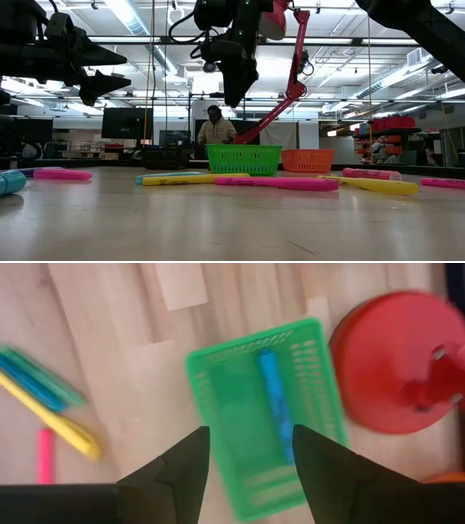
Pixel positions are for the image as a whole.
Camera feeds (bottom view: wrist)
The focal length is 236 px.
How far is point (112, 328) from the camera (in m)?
0.225
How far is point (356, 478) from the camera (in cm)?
6.2
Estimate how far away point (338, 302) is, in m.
0.245
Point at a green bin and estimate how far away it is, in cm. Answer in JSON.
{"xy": [265, 415], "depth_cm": 24.9}
